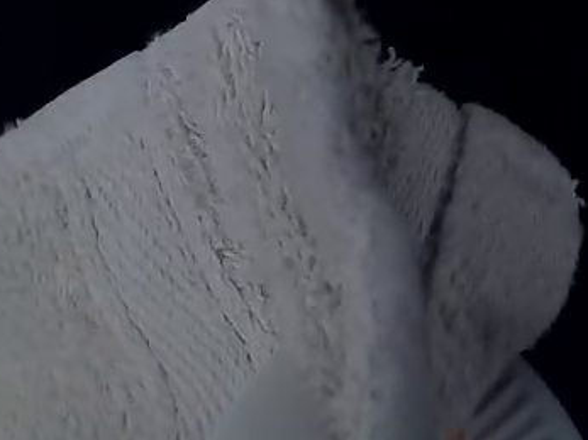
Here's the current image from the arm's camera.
Question: Guess how far the surface at (x=355, y=197) is from the lens. Give it in millimetres. Roughly is fine. Tell me briefly.
Answer: 139 mm.

Question: quick q: the surface at (x=116, y=381) under 70 mm from the cam?
Answer: no

Question: Compared with the surface at (x=178, y=432), is the surface at (x=307, y=308) closer to the camera?
Answer: yes

